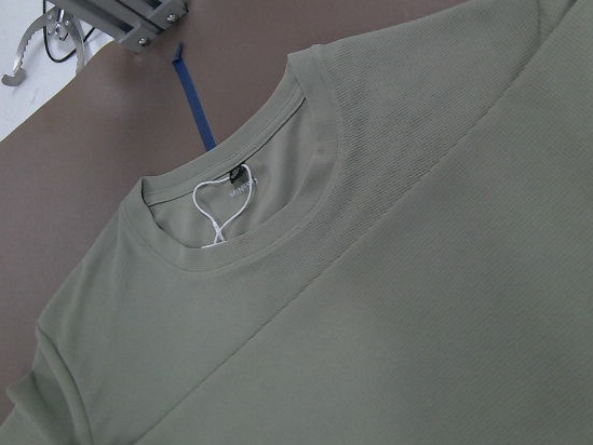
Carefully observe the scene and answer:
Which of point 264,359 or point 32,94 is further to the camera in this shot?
point 32,94

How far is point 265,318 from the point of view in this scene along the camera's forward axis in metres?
0.362

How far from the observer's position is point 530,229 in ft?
0.942

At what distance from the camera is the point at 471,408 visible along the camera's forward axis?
0.290 meters

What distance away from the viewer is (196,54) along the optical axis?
418 mm

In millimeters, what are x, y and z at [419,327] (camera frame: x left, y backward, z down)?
(-77, -309, 66)

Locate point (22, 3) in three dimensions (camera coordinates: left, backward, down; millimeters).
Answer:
(382, -707, -305)

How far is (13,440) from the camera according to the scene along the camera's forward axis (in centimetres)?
47.3

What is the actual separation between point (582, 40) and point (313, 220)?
0.196m

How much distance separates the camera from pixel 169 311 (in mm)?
403

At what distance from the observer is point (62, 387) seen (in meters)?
0.450

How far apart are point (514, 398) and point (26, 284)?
0.438m

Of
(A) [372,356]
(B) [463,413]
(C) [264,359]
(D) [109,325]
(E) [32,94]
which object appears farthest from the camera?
(E) [32,94]

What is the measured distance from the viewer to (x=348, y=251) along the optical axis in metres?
0.338

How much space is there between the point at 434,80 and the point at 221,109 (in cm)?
16.9

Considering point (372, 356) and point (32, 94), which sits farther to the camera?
point (32, 94)

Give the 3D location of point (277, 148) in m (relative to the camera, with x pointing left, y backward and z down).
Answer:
(0.014, -0.373, -0.055)

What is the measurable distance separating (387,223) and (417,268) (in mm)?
35

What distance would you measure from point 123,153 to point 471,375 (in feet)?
1.097

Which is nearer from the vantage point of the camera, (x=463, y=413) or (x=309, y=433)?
(x=463, y=413)

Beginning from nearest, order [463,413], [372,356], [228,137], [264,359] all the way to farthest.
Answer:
[463,413] < [372,356] < [264,359] < [228,137]

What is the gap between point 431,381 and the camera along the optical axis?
11.92 inches

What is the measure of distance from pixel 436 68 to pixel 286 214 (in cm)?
14.2
